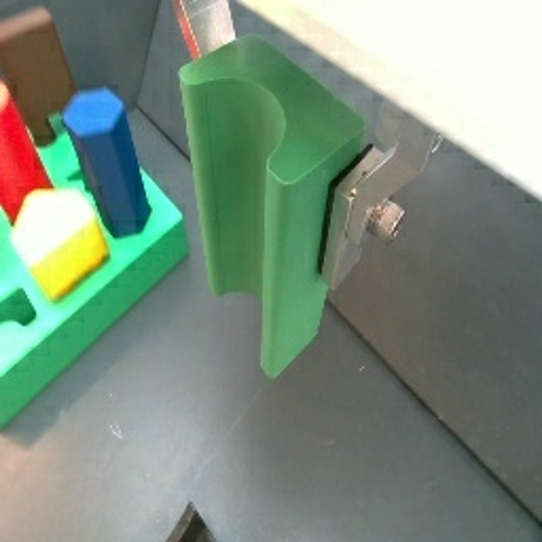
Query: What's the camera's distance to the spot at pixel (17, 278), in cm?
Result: It's 32.2 cm away.
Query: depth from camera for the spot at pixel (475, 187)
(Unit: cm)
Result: It's 30.3 cm away.
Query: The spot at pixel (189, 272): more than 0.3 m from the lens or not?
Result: Yes.
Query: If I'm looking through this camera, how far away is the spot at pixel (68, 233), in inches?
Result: Close to 11.3 in.
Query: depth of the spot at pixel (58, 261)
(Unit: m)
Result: Around 0.288 m.
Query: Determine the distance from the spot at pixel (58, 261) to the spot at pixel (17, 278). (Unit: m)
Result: Around 0.071 m, point to point.
